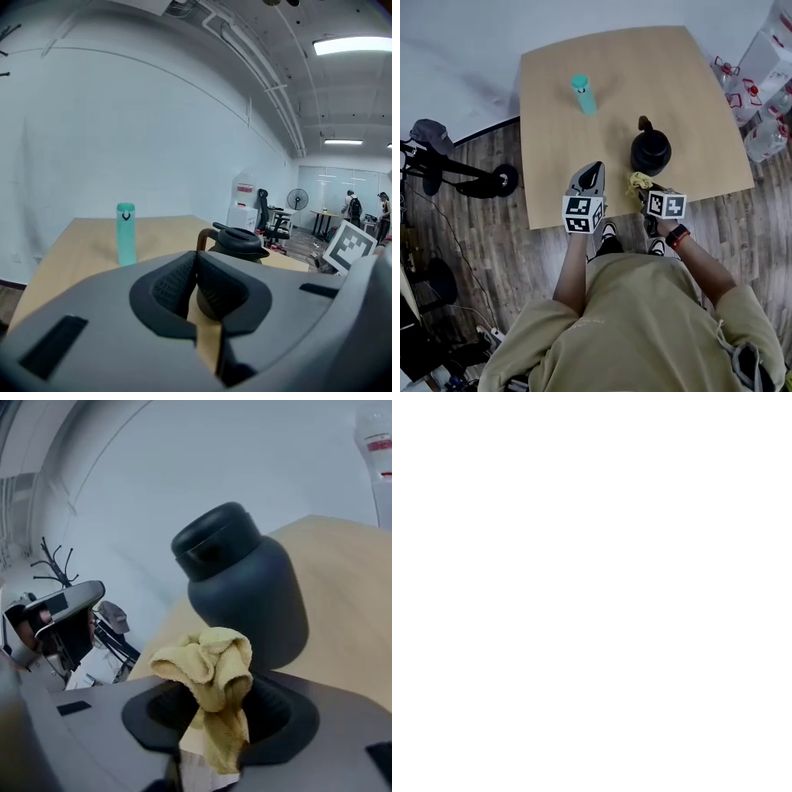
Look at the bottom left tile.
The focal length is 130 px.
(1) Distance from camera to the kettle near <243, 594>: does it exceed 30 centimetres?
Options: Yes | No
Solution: No
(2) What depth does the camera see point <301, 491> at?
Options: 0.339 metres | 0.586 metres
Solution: 0.586 metres
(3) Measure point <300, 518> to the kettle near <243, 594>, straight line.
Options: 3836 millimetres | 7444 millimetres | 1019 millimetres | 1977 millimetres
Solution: 1019 millimetres
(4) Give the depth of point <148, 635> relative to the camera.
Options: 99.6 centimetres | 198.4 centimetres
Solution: 198.4 centimetres
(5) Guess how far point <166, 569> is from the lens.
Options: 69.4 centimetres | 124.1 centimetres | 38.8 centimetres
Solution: 124.1 centimetres
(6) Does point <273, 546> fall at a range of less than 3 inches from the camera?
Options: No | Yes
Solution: No
